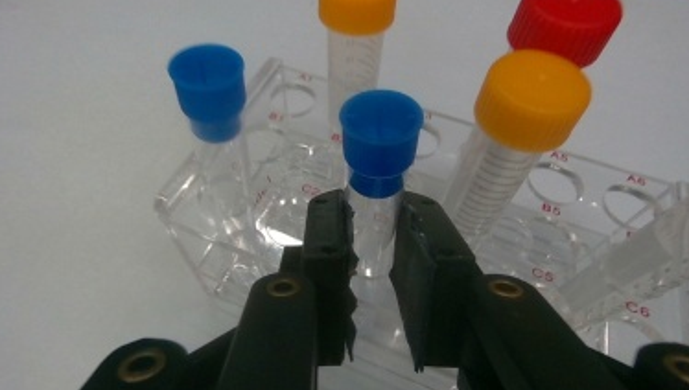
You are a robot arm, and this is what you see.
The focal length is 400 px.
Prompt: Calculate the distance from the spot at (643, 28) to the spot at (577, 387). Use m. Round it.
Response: 0.36

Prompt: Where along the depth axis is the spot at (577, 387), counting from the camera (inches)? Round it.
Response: 2

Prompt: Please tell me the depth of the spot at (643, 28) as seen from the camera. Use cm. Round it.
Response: 31

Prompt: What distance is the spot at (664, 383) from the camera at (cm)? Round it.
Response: 5

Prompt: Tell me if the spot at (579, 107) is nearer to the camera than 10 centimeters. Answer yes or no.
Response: yes

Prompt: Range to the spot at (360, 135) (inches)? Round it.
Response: 3

